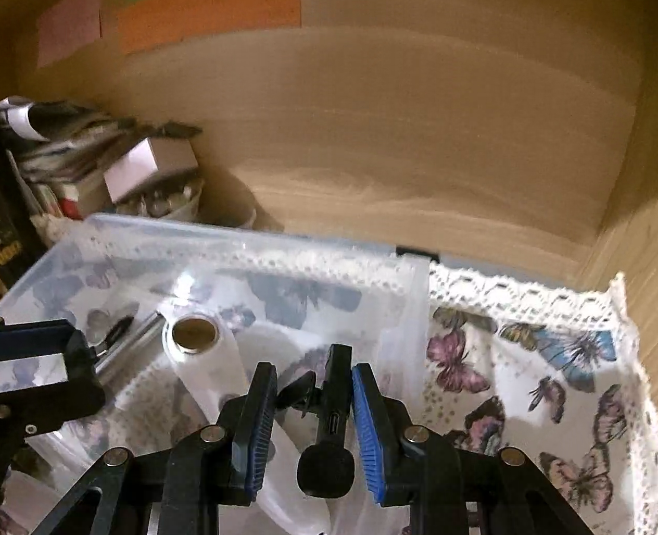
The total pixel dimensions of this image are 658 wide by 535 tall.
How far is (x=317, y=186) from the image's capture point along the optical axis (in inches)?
12.23

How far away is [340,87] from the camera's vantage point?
246 mm

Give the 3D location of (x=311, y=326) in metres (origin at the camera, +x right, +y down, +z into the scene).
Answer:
(-0.013, 0.042, 0.223)

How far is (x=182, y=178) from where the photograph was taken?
29.5cm

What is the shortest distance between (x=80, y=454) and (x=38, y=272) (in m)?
0.130

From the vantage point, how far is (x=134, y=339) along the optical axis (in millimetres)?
188

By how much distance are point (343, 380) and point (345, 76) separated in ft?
0.787

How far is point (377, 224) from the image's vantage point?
32.2 cm

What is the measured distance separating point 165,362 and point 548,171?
1.170 feet

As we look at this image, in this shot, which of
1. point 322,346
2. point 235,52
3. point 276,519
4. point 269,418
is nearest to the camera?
point 269,418

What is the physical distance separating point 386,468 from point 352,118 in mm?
268

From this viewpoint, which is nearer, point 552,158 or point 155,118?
point 552,158

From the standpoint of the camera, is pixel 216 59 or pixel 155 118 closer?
pixel 216 59

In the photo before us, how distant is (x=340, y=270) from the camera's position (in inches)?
10.40

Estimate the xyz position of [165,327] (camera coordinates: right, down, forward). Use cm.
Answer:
(-9.8, 3.5, 17.2)

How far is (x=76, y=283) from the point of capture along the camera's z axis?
236 mm

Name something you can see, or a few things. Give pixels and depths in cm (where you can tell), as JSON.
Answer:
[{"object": "clear plastic bin", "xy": [402, 284]}, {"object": "small black clip-on microphone", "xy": [331, 419], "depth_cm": 10.2}, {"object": "thin black stick", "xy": [116, 333], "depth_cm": 19.7}]

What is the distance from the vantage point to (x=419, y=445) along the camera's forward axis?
7.1 centimetres
